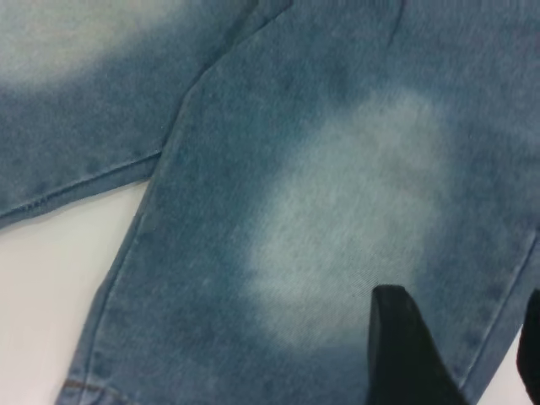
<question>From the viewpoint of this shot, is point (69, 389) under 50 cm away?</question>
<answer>yep</answer>
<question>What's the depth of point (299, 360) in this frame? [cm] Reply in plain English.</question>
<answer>The depth is 28.5 cm.</answer>
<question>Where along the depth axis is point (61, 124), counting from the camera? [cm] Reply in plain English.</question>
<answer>29.7 cm from the camera.</answer>
